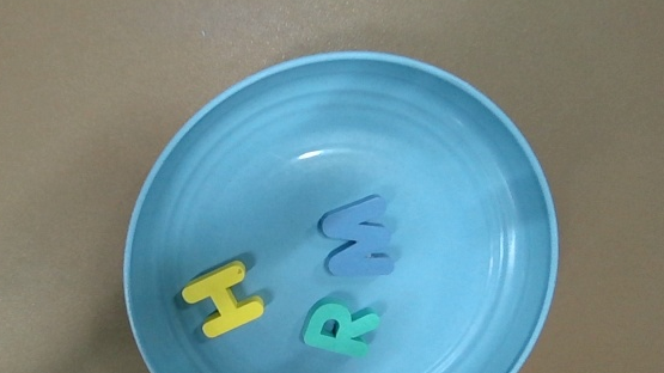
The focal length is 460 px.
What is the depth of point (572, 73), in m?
0.217
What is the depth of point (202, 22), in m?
0.199
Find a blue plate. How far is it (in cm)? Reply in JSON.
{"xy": [320, 133], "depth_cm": 20.8}
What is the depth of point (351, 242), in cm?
22.2
